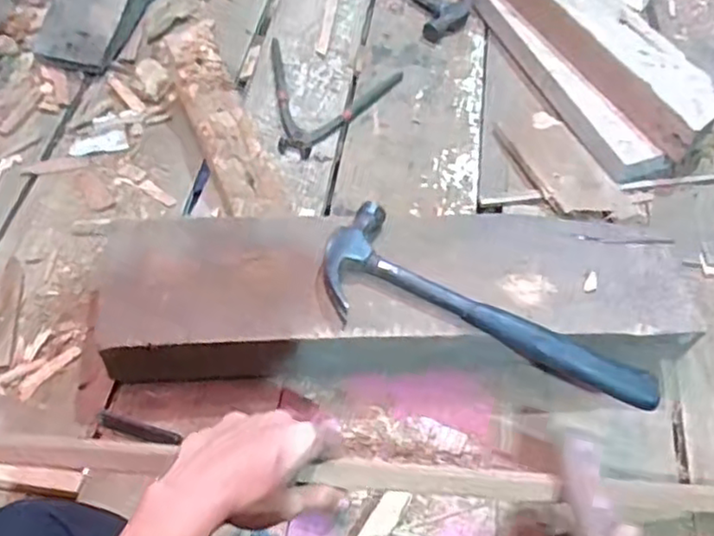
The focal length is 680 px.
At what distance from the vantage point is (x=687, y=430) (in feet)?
2.310

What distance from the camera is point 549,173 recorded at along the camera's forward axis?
0.861m

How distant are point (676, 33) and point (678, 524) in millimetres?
818

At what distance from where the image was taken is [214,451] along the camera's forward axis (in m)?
0.451

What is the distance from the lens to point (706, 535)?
0.637 m

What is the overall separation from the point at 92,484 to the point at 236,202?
1.062 feet

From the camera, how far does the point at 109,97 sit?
2.936 feet

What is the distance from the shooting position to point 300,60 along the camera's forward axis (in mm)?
972

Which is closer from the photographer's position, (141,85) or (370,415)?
(370,415)

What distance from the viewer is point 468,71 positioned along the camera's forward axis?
991mm

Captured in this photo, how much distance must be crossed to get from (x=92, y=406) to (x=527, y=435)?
17.02 inches

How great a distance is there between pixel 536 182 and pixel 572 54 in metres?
0.226

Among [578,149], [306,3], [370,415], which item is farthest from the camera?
[306,3]

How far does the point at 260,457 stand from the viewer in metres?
0.452

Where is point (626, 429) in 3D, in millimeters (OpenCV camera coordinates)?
(282, 169, 713)

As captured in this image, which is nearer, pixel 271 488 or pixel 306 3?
pixel 271 488

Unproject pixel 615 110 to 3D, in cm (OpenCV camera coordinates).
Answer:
(33.9, -20.8, 89.5)

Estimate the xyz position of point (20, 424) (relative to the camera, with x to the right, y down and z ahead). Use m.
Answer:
(-0.319, 0.148, 0.644)

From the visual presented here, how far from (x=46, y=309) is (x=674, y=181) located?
30.71 inches

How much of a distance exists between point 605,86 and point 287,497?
720 millimetres

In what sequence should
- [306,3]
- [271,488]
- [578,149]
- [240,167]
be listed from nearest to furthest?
[271,488] → [240,167] → [578,149] → [306,3]

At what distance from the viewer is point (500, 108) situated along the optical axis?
94.4 cm

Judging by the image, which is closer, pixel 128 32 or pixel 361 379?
pixel 361 379
